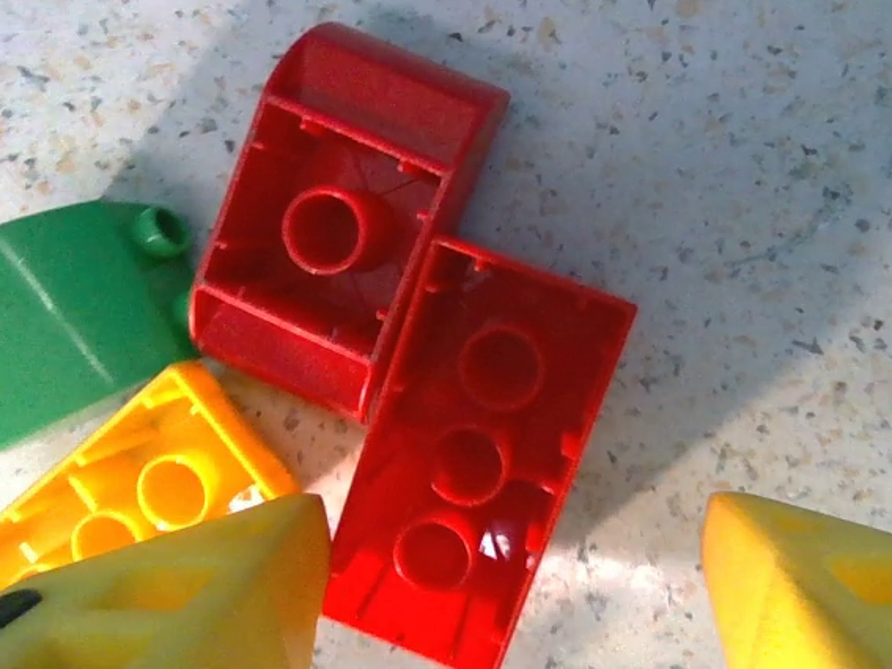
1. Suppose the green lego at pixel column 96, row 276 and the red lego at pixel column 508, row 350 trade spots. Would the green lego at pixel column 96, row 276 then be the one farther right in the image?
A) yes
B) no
A
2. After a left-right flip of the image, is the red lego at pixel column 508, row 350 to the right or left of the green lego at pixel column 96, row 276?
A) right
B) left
B
